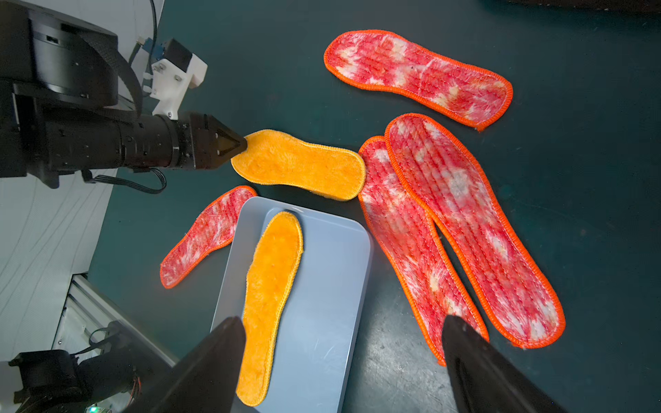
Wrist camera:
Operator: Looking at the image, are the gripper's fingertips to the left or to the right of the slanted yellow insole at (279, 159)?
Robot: Right.
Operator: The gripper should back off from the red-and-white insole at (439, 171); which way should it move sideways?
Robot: Left.
